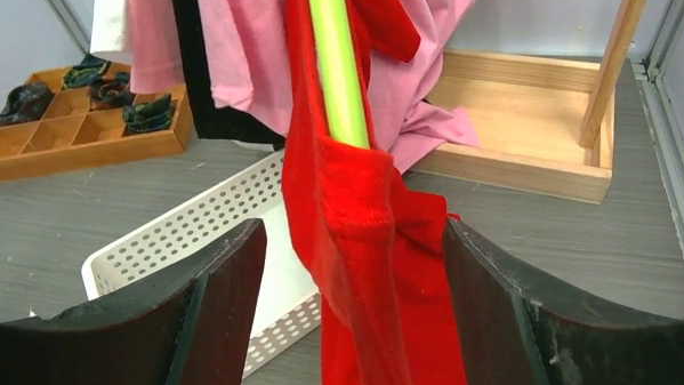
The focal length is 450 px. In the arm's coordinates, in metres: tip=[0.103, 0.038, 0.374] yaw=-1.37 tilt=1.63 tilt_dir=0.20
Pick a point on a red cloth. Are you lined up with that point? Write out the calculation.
Red cloth: pixel (367, 233)
Spot straight below the gripper: (352, 226)
Error right in the picture ≈ 0.005 m
Error up in the picture ≈ -0.008 m
Picture right, in the arm's axes = (cos(yaw), sin(yaw)) = (cos(-1.37), sin(-1.37)) = (0.199, -0.980)
Picture up, in the arm's axes = (-sin(yaw), cos(yaw)) = (0.980, 0.199)
Move = error right * picture right + error up * picture up = 0.005 * (0.199, -0.980) + (-0.008) * (0.980, 0.199) = (-0.007, -0.006) m
Target = tip + move = (0.103, 0.038) + (-0.007, -0.006) = (0.096, 0.032) m
Distance to move = sqrt((-0.007)^2 + (-0.006)^2) = 0.009 m
Lined up (within 0.02 m)? 0.009 < 0.02, so yes
